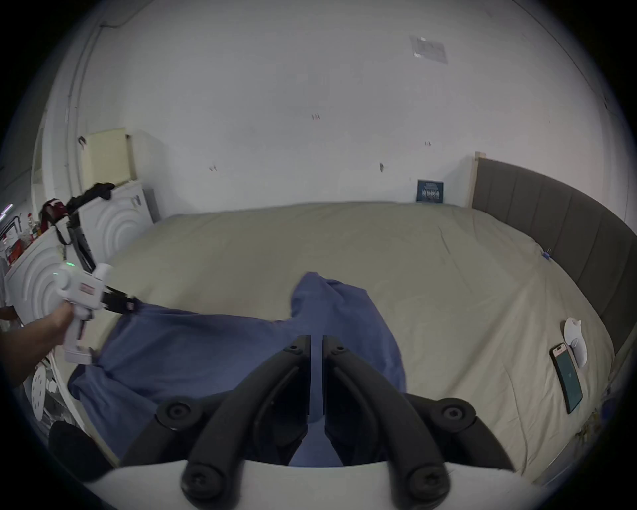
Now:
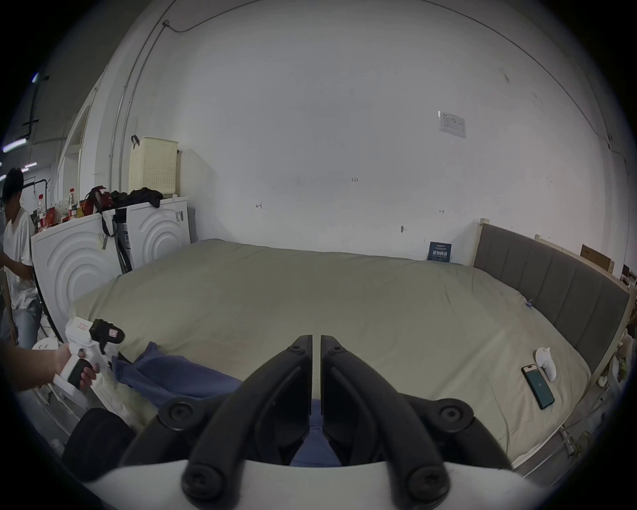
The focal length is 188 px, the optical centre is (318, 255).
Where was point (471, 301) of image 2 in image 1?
[478, 250]
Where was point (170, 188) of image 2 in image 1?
[124, 175]
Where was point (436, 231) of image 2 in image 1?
[423, 168]
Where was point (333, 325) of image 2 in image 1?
[275, 301]
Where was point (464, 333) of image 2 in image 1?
[473, 299]
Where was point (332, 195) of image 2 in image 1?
[290, 138]
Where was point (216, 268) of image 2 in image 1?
[164, 247]
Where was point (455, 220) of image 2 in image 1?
[445, 154]
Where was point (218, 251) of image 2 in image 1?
[173, 227]
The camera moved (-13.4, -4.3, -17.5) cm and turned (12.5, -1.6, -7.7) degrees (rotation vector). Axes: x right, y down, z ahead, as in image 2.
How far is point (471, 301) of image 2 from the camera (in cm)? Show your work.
Same point in image 1: (478, 250)
Lens distortion: too large to triangulate
Estimated depth ≈ 59.3 cm
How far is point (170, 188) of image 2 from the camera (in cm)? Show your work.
Same point in image 1: (124, 175)
Lens distortion: too large to triangulate
Estimated depth ≈ 113.8 cm
